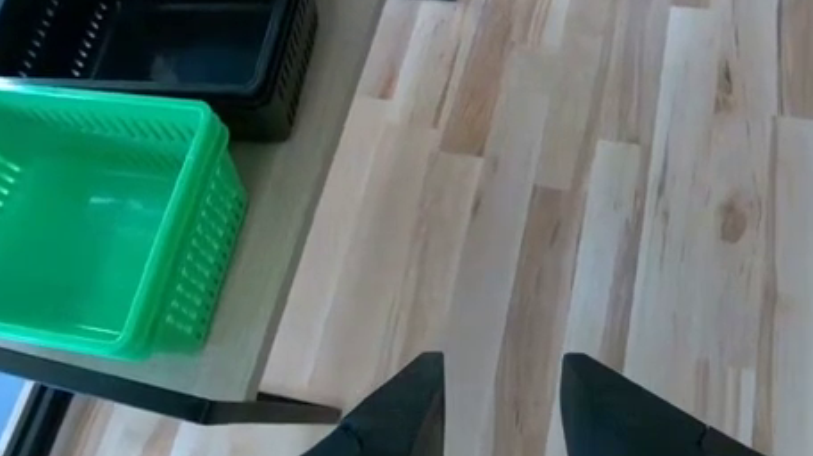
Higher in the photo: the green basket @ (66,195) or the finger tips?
The green basket @ (66,195).
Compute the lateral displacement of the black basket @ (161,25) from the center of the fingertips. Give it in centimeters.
Left by 20.5 centimeters.
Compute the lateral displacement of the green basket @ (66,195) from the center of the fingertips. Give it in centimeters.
Left by 23.3 centimeters.
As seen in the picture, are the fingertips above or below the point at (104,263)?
Below.
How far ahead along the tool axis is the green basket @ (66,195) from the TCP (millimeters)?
223 millimeters.
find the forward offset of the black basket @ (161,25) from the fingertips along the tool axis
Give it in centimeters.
30.8 centimeters.
